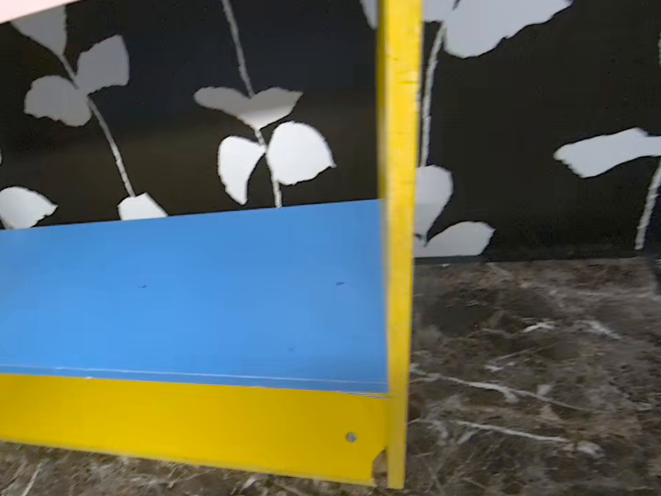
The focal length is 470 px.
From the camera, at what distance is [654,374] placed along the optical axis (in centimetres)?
51.8

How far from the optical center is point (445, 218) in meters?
0.632

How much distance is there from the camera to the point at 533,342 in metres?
0.546

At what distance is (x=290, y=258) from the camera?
44.1cm

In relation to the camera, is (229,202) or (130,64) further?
(229,202)

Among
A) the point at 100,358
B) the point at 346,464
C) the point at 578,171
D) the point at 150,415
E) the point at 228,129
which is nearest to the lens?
the point at 100,358

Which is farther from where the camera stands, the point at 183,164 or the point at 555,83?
the point at 183,164

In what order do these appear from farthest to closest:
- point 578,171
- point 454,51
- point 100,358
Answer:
point 578,171
point 454,51
point 100,358

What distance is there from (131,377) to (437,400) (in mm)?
296

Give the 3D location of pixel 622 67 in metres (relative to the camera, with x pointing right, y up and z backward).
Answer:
(0.246, 0.149, -0.527)

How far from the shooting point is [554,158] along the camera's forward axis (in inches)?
23.00

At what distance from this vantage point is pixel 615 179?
599mm

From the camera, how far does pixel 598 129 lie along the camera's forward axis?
565 millimetres

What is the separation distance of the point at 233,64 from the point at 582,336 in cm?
43.1

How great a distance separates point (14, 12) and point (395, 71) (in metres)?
0.167

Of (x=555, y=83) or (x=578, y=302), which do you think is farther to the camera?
(x=578, y=302)

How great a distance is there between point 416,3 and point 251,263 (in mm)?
284

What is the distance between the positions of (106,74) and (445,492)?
1.714ft

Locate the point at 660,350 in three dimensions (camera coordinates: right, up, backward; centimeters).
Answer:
(28.5, -9.0, -53.6)

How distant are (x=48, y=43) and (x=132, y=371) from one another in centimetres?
37.5

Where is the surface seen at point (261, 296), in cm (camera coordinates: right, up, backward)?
(-6.2, -4.0, -41.0)

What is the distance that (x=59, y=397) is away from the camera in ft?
1.611

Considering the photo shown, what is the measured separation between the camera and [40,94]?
519 millimetres
